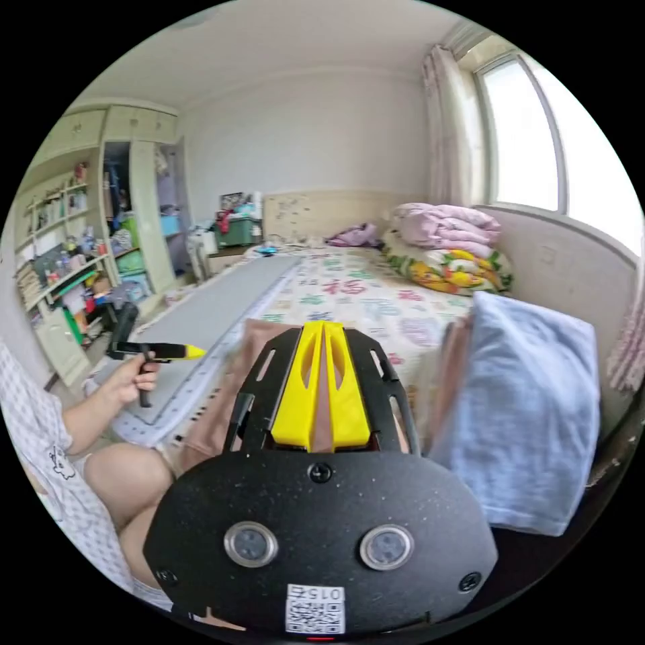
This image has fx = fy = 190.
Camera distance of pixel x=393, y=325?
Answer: Approximately 86.3 centimeters
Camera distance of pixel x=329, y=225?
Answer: Approximately 290.6 centimeters
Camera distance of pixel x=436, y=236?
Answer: Approximately 114.1 centimeters
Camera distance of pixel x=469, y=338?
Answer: Approximately 42.3 centimeters
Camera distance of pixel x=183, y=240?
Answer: Approximately 318.4 centimeters
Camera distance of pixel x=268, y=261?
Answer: Approximately 202.7 centimeters
